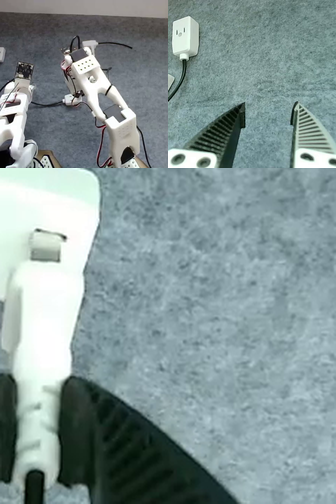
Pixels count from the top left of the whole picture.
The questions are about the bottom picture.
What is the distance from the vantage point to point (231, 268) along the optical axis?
0.177m

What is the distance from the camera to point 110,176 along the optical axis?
161 mm

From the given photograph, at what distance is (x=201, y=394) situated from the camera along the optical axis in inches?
7.98

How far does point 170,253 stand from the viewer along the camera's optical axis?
0.174 metres

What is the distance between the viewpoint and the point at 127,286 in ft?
0.587

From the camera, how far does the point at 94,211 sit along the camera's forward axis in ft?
0.484

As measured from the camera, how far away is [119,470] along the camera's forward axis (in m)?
0.107

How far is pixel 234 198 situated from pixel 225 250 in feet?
0.048

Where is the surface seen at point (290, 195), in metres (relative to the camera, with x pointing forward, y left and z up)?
(0.166, -0.030, 0.034)

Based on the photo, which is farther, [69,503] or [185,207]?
[69,503]

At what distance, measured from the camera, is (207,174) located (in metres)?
0.162

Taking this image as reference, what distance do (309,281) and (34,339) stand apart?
8.2 centimetres

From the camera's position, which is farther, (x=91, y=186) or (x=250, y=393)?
(x=250, y=393)

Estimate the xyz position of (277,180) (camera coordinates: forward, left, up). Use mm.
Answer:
(163, -26, 37)

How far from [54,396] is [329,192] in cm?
8.5

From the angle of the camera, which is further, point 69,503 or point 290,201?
point 69,503

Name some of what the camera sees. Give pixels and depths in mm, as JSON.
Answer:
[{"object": "white plug", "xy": [40, 314], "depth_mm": 134}]

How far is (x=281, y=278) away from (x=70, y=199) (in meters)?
0.063
